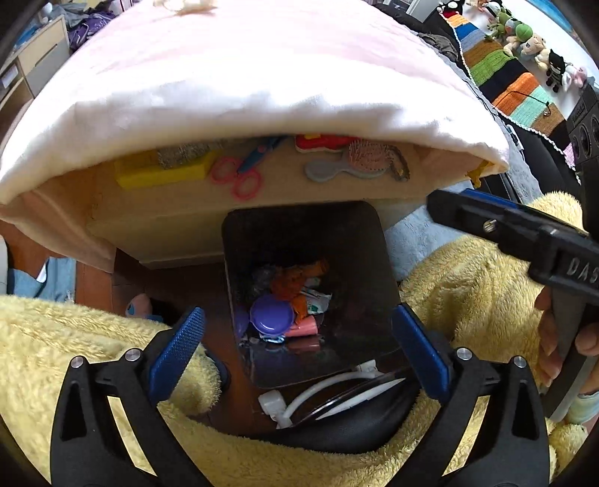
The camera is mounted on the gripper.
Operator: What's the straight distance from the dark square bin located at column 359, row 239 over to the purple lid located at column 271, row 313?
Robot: 20.0 centimetres.
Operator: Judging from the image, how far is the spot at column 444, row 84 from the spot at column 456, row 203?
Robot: 18.7 centimetres.
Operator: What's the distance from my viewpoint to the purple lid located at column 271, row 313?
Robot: 39.2 centimetres.
